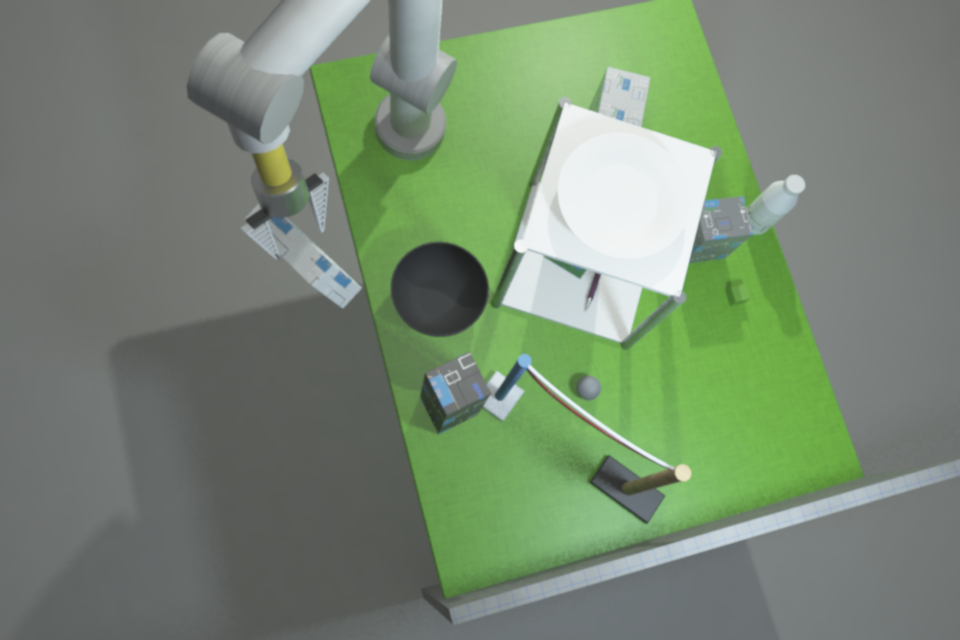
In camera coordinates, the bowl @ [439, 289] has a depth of 148 cm.
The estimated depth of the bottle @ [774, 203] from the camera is 146 cm.
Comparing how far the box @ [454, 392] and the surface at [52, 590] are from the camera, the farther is the surface at [52, 590].
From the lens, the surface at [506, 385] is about 132 cm away.
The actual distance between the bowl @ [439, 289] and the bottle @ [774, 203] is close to 55 cm.
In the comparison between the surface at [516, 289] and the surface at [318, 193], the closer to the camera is the surface at [318, 193].
